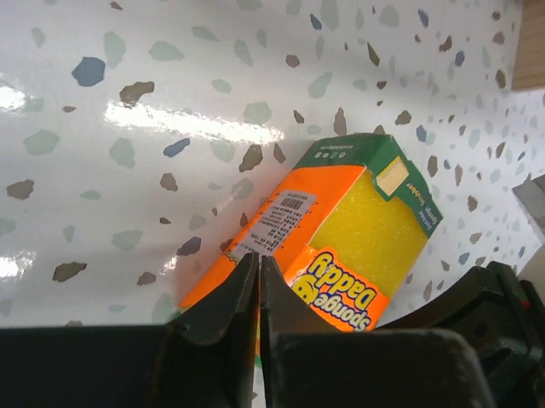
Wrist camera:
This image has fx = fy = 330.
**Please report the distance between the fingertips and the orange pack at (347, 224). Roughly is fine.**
It's 47 millimetres.

